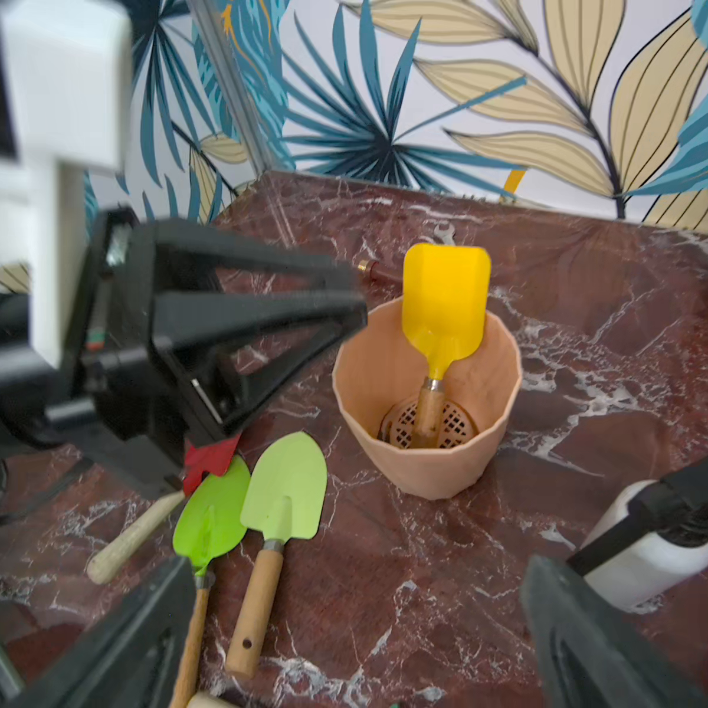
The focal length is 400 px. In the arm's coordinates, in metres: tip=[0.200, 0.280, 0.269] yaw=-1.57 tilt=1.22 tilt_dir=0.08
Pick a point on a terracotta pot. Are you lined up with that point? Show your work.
Terracotta pot: pixel (380, 367)
Spot straight below the gripper: (429, 685)
Gap right in the picture ≈ -0.017 m
Gap up in the picture ≈ 0.215 m
Picture right, in the arm's axes = (cos(yaw), sin(yaw)) = (cos(-1.57), sin(-1.57)) = (0.001, -1.000)
Picture up, in the arm's axes = (-sin(yaw), cos(yaw)) = (1.000, 0.001)
Move = gap right * picture right + gap up * picture up = -0.017 * (0.001, -1.000) + 0.215 * (1.000, 0.001) = (0.215, 0.017) m
New position = tip + move = (0.200, 0.280) + (0.215, 0.017) = (0.415, 0.297) m
Distance to move = sqrt(0.215^2 + 0.017^2) = 0.216 m
Lined up (within 0.02 m)? 0.216 >= 0.02, so no
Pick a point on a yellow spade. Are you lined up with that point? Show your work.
Yellow spade: pixel (443, 271)
Spot straight below the gripper: (429, 685)
Gap right in the picture ≈ 0.046 m
Gap up in the picture ≈ 0.226 m
Picture right, in the arm's axes = (cos(yaw), sin(yaw)) = (cos(-1.57), sin(-1.57)) = (0.001, -1.000)
Picture up, in the arm's axes = (-sin(yaw), cos(yaw)) = (1.000, 0.001)
Move = gap right * picture right + gap up * picture up = 0.046 * (0.001, -1.000) + 0.226 * (1.000, 0.001) = (0.226, -0.046) m
New position = tip + move = (0.200, 0.280) + (0.226, -0.046) = (0.426, 0.234) m
Distance to move = sqrt(0.226^2 + (-0.046)^2) = 0.231 m
Lined up (within 0.02 m)? 0.231 >= 0.02, so no
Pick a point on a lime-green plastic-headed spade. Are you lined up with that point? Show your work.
Lime-green plastic-headed spade: pixel (211, 529)
Spot straight below the gripper: (429, 685)
Gap right in the picture ≈ -0.182 m
Gap up in the picture ≈ 0.101 m
Picture right, in the arm's axes = (cos(yaw), sin(yaw)) = (cos(-1.57), sin(-1.57)) = (0.001, -1.000)
Picture up, in the arm's axes = (-sin(yaw), cos(yaw)) = (1.000, 0.001)
Move = gap right * picture right + gap up * picture up = -0.182 * (0.001, -1.000) + 0.101 * (1.000, 0.001) = (0.101, 0.182) m
New position = tip + move = (0.200, 0.280) + (0.101, 0.182) = (0.301, 0.462) m
Distance to move = sqrt(0.101^2 + 0.182^2) = 0.208 m
Lined up (within 0.02 m)? 0.208 >= 0.02, so no
